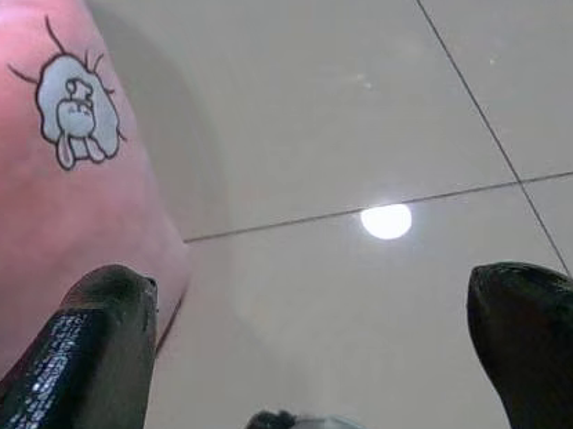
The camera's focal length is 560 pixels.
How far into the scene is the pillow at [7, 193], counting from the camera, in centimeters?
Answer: 33.1 cm
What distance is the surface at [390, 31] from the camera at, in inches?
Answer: 33.2 in
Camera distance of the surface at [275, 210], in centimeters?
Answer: 67.2 cm
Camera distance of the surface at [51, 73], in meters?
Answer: 0.344 m
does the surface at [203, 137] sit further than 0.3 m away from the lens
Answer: yes
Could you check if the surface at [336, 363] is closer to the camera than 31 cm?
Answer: no
